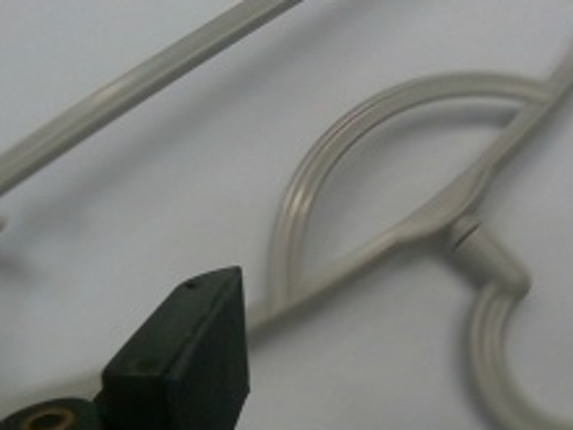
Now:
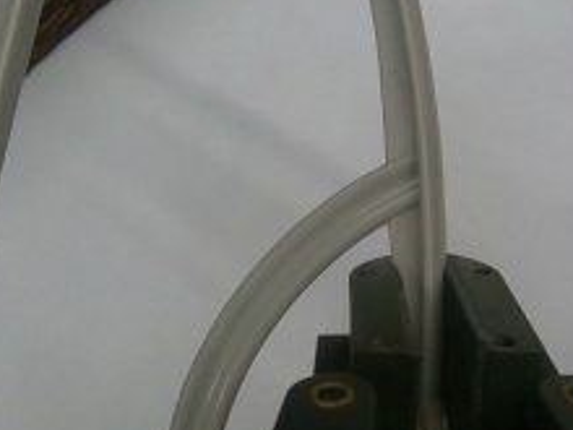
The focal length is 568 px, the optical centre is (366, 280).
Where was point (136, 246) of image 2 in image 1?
out of view
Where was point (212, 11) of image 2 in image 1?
out of view
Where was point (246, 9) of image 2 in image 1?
out of view
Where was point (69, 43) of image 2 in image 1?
out of view
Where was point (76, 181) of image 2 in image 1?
out of view
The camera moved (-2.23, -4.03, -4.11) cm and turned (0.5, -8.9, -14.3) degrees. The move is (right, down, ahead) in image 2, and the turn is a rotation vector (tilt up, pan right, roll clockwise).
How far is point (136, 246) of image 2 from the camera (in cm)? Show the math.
Same point in image 1: out of view, so can't triangulate
Depth by eye ~ 26.7 cm
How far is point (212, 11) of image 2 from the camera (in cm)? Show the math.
Same point in image 1: out of view, so can't triangulate
Depth by eye ~ 31.7 cm
